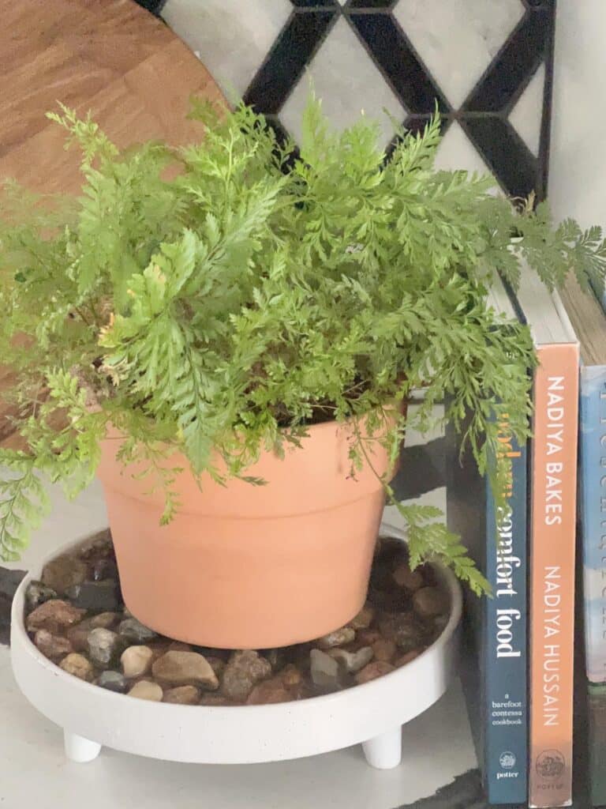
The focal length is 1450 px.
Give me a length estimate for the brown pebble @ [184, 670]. 3.7 centimetres
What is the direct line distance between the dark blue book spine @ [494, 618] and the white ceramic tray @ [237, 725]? 15.5 centimetres
